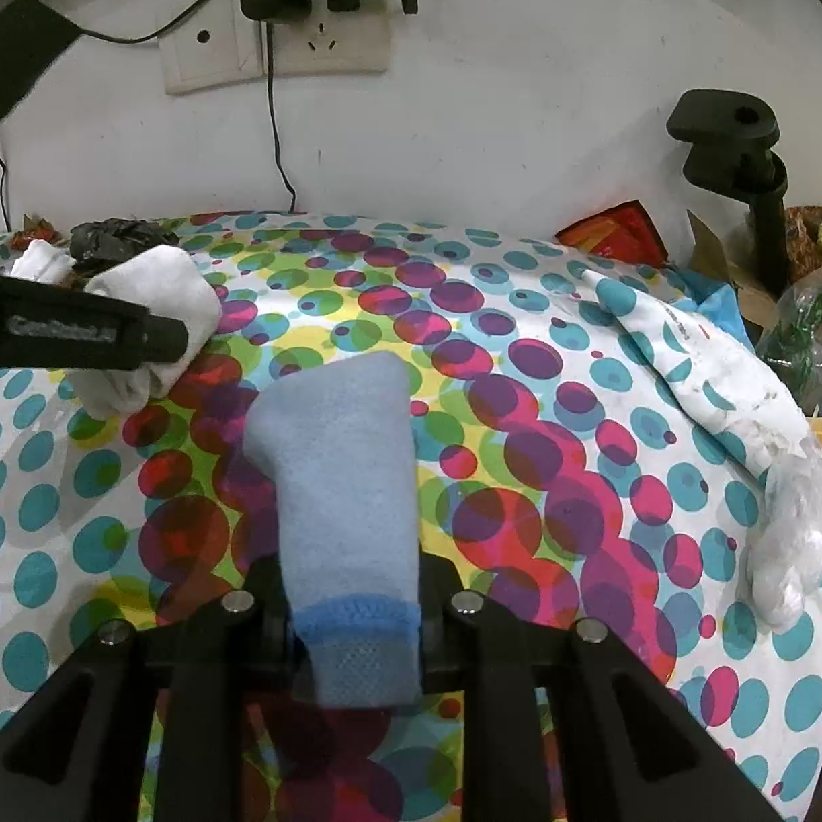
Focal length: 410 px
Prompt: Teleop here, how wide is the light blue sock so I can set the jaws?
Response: approximately 2.8 centimeters

